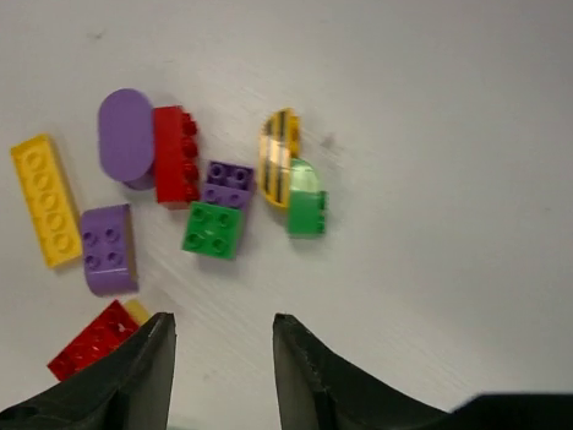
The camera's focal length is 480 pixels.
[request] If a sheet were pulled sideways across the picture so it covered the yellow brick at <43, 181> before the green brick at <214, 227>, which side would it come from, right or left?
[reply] left
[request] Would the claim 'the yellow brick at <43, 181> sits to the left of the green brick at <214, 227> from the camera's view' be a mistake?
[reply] no
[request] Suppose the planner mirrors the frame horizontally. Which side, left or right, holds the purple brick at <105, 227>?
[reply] right
